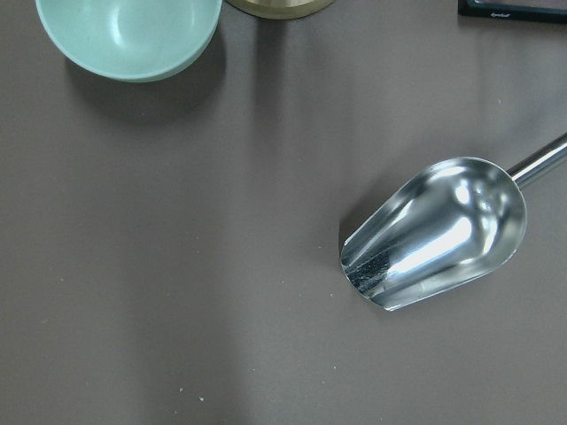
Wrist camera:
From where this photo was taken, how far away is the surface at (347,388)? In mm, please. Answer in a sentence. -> The distance between the lens and the surface at (347,388) is 356 millimetres.
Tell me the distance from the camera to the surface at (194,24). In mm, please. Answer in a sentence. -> In camera coordinates, the surface at (194,24) has a depth of 336 millimetres.
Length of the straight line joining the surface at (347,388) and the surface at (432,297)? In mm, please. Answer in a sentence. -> The Euclidean distance from the surface at (347,388) to the surface at (432,297) measures 108 millimetres.
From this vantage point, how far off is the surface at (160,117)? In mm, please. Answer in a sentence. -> The distance between the lens and the surface at (160,117) is 350 millimetres.
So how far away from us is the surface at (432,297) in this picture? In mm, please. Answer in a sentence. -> The surface at (432,297) sits 358 millimetres from the camera.
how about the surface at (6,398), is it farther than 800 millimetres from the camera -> No.
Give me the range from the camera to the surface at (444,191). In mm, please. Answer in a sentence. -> From where the picture was taken, the surface at (444,191) is about 332 millimetres away.
